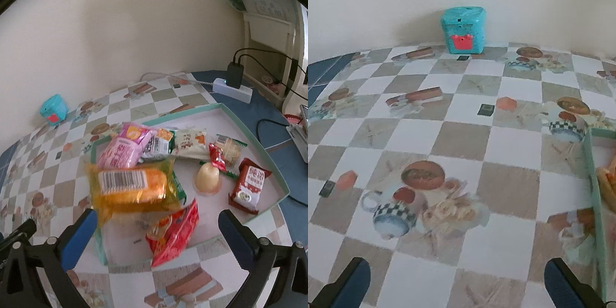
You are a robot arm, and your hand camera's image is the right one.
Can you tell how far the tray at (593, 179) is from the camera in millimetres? 212
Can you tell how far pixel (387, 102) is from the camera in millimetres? 363
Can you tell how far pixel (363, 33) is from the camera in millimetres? 506
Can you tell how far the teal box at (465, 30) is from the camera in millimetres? 391
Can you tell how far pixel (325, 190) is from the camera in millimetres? 264
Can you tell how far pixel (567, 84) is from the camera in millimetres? 350
